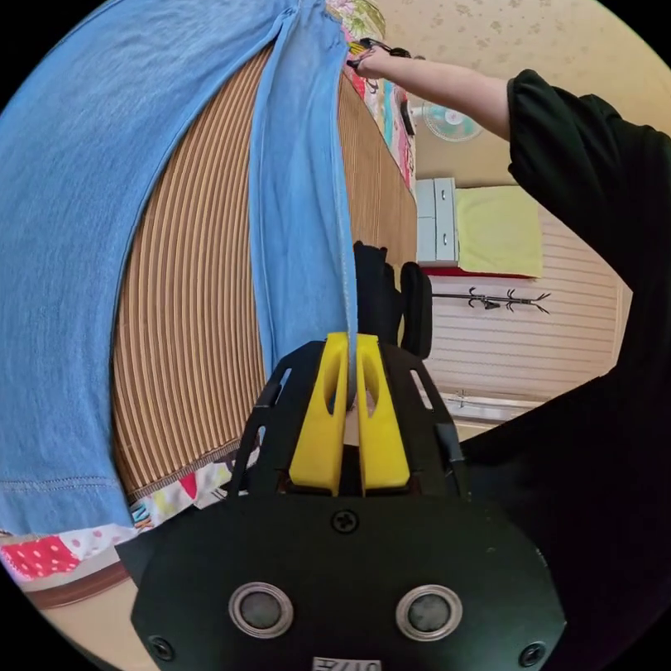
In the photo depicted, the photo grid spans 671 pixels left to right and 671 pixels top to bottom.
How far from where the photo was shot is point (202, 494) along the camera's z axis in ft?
0.684

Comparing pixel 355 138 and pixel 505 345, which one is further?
pixel 505 345

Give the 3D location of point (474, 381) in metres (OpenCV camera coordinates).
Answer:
(1.561, 0.523, 2.288)

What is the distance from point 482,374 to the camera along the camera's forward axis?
7.352ft

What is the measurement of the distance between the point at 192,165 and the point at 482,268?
2324 mm

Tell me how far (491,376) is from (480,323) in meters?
0.609

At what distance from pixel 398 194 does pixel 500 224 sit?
168.2cm

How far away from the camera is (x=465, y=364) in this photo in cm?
232.8

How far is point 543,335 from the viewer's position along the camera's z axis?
1.883 metres

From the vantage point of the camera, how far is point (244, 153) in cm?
21.5

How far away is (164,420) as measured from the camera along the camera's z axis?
0.178 metres

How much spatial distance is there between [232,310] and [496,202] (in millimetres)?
2531

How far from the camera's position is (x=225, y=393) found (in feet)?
0.780

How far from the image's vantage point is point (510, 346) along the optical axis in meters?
2.069

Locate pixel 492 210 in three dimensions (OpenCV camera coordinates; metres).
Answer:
(1.481, -1.223, 1.715)

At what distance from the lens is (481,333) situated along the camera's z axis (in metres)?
2.209

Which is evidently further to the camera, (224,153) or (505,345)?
(505,345)

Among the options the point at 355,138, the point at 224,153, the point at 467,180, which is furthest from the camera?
the point at 467,180

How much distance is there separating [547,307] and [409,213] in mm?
2111

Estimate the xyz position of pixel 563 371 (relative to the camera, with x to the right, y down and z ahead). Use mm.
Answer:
(2573, 395, 1795)

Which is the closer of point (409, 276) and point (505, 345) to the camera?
point (409, 276)

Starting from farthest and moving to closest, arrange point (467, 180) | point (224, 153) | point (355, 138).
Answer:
point (467, 180) → point (355, 138) → point (224, 153)

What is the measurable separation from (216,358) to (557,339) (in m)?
3.002
